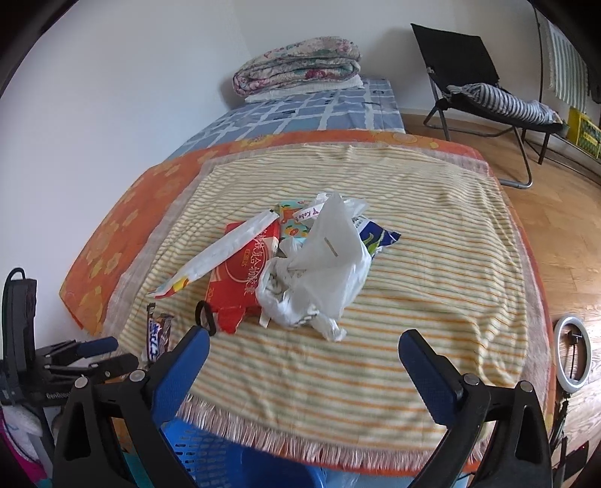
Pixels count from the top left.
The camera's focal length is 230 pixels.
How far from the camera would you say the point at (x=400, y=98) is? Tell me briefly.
128 centimeters, roughly.
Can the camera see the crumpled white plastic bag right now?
Yes.
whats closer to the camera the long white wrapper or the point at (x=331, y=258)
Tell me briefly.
The point at (x=331, y=258) is nearer.
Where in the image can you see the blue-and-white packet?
(x=379, y=236)
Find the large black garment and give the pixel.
This image doesn't seem to have a large black garment in it.
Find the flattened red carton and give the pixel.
(x=243, y=277)
